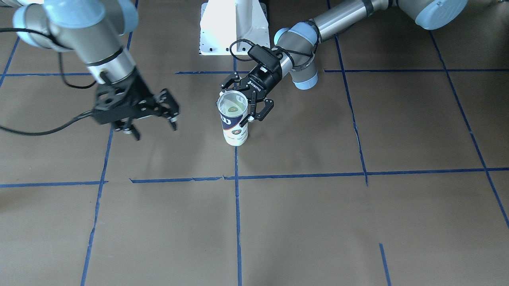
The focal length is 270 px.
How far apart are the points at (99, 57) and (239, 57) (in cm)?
61.3
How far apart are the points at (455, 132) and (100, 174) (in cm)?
115.3
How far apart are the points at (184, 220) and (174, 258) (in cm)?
10.1
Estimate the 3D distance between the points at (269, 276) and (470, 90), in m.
0.978
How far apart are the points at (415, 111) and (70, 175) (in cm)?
113.8
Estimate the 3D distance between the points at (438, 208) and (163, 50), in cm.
105.9
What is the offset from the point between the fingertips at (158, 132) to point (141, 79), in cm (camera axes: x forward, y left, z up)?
-10.9, -0.5, 10.2
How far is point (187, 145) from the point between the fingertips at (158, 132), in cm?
21.7
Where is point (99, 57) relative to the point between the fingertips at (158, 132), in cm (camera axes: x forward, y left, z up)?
-19.0, 3.4, 12.1
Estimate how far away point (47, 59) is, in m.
0.973
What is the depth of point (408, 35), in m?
1.114
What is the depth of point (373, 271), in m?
0.737
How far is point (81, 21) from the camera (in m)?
0.427
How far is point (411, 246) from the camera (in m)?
0.777
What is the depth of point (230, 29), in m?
1.007
